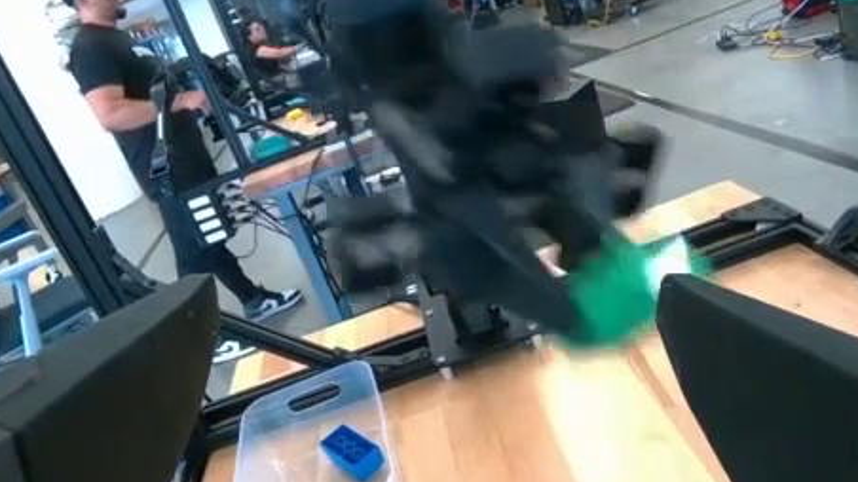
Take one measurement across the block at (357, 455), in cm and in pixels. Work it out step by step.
Physical size ≈ 5.9 cm
Edges: (331, 435), (377, 471)
Apparent size = √((377 − 331)² + (471 − 435)²) = 58 px
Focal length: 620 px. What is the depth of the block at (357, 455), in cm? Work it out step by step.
Depth = focal length × physical size / apparent size = 620 × 5.9 / 58 = 63.1 cm
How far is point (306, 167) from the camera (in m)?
1.90
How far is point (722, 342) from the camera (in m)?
0.09
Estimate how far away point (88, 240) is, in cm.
62.9
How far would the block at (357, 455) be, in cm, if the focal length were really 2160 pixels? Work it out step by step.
Depth = focal length × physical size / apparent size = 2160 × 5.9 / 58 = 219.7 cm
